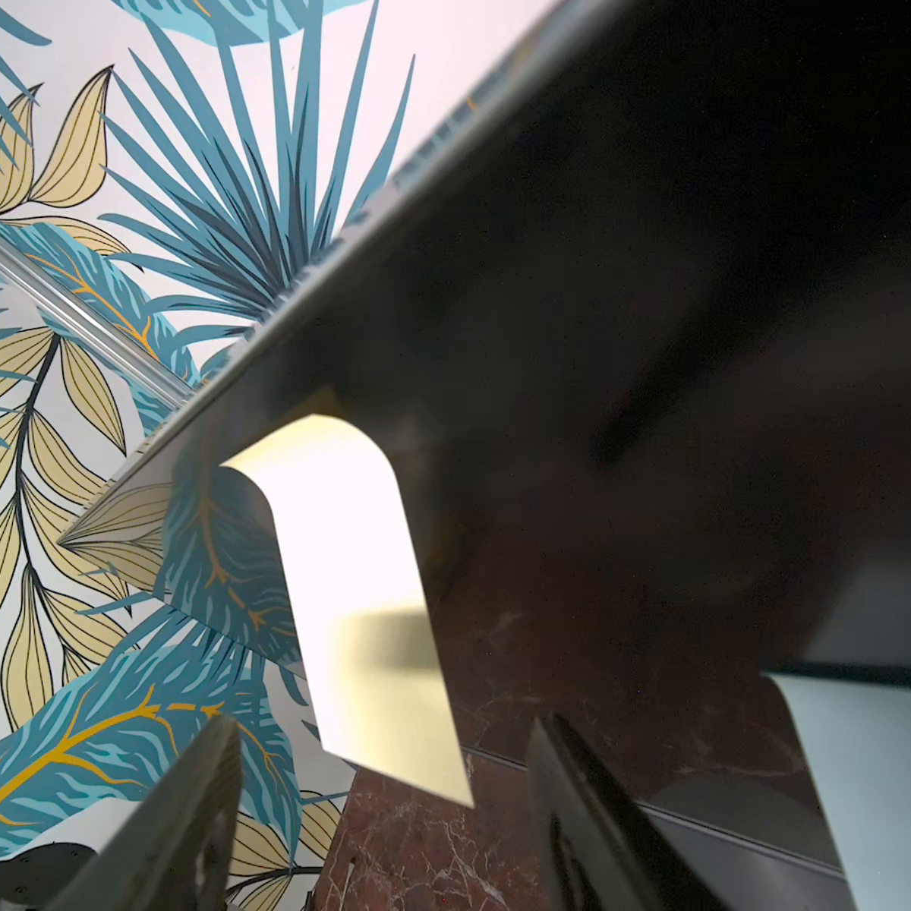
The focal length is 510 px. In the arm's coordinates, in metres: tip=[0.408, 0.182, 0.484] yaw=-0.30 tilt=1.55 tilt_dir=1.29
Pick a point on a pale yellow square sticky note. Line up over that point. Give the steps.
Pale yellow square sticky note: at (351, 552)
Spot straight below the gripper: (416, 760)
Offset right in the picture ≈ 0.009 m (measured parallel to the ground, though from here the point appears left of the landing spot)
Offset up in the picture ≈ 0.026 m
Picture right, in the arm's axes = (cos(yaw), sin(yaw)) = (cos(-0.30), sin(-0.30)) = (0.955, -0.296)
Picture up, in the arm's axes = (-sin(yaw), cos(yaw)) = (0.296, 0.955)
Move = offset right × picture right + offset up × picture up = 0.009 × (0.955, -0.296) + 0.026 × (0.296, 0.955) = (0.016, 0.022) m
Goal = tip + move = (0.408, 0.182) + (0.016, 0.022) = (0.424, 0.204) m
Length of the move = √(0.016² + 0.022²) = 0.027 m
Already lined up (within 0.02 m)? 0.027 ≥ 0.02, so no
